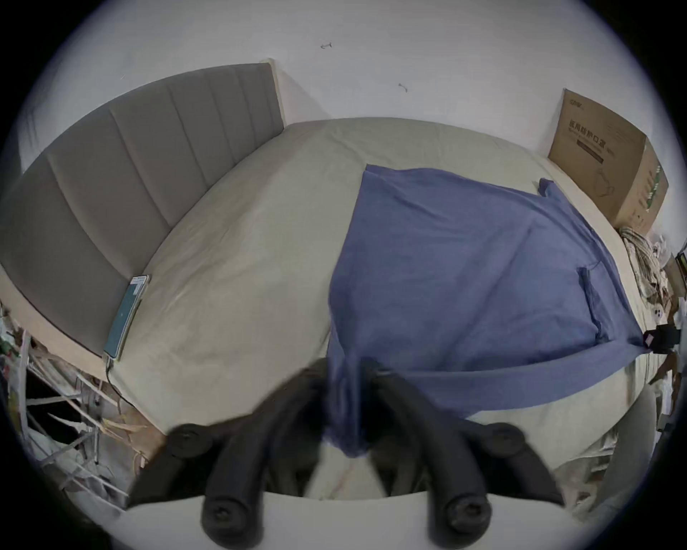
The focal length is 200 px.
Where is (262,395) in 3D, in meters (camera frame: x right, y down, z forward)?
(-0.075, 0.110, 0.157)

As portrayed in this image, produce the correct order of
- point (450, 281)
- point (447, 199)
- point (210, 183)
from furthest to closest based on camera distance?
1. point (210, 183)
2. point (447, 199)
3. point (450, 281)

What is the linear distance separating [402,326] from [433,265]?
0.290 ft

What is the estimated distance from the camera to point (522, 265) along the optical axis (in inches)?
8.31

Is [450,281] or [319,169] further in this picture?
[319,169]

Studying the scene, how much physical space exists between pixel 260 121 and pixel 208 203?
1.558 feet

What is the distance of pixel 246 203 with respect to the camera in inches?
13.77

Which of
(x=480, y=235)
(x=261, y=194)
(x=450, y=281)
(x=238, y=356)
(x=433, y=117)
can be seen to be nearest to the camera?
(x=238, y=356)

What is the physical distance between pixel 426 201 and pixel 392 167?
14.9cm

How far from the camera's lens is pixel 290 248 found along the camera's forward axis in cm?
26.4

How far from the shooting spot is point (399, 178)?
34.7 cm

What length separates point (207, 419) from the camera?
0.454 feet

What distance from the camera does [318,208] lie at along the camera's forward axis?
12.32 inches

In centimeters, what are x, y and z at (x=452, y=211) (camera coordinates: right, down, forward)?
(17.2, -10.2, 28.1)

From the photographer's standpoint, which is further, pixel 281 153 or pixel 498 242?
pixel 281 153

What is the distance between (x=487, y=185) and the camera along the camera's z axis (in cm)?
32.2

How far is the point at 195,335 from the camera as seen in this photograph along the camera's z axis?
19.3cm

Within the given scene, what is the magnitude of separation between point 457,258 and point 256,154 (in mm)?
667

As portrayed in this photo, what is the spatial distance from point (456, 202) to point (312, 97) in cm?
90.6

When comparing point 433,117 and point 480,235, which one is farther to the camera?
point 433,117

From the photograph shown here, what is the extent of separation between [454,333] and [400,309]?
60mm

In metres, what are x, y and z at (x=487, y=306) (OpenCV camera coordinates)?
(0.159, 0.034, 0.188)

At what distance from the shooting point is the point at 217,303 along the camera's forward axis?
219mm
